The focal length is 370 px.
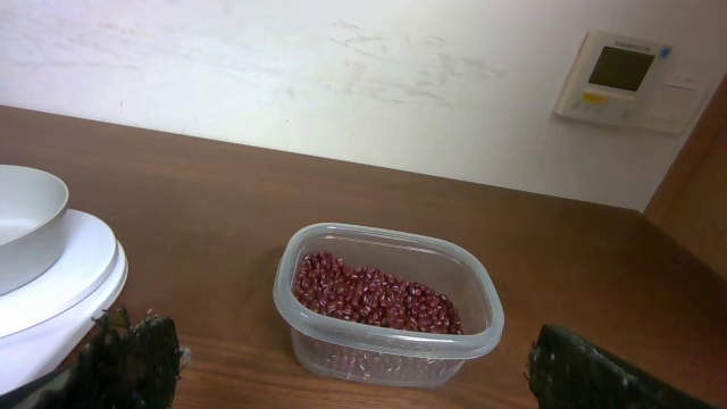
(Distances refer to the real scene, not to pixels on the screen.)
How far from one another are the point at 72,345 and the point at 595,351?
30.5 centimetres

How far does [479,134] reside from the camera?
0.60m

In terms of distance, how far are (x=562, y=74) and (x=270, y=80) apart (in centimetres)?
44.1

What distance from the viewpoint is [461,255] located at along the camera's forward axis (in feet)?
1.02

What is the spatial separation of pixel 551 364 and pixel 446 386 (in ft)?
0.74

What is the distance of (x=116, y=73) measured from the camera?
1.845ft

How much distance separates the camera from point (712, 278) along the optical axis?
0.50 m

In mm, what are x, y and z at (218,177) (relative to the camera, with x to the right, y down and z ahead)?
(-193, -35, 502)

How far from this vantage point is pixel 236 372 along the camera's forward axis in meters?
0.26

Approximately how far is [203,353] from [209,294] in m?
0.06

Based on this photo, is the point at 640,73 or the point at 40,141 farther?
the point at 640,73

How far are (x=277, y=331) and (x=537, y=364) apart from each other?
0.805 feet

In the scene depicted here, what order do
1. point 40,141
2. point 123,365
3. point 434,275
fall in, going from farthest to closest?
point 40,141 → point 434,275 → point 123,365

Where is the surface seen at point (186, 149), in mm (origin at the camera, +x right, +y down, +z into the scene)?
(-265, -83, 562)

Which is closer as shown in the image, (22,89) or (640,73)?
(640,73)

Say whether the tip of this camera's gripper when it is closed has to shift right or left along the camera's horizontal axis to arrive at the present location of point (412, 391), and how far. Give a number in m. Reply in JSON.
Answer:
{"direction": "right", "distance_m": 0.040}

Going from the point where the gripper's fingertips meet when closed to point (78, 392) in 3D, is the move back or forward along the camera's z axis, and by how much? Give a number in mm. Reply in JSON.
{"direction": "back", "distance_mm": 32}

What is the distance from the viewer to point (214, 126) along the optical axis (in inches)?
23.70

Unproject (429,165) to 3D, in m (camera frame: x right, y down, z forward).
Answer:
(0.118, -0.065, 0.627)

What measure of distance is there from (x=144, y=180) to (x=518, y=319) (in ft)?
1.53

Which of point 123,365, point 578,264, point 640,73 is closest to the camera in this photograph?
point 123,365

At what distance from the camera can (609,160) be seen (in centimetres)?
61.5

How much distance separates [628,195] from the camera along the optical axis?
0.65m

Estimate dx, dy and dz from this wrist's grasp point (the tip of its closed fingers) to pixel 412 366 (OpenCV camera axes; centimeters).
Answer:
(3.7, 7.8, 16.1)

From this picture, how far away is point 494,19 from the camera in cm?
51.5

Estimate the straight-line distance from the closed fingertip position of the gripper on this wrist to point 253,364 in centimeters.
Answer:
21.1
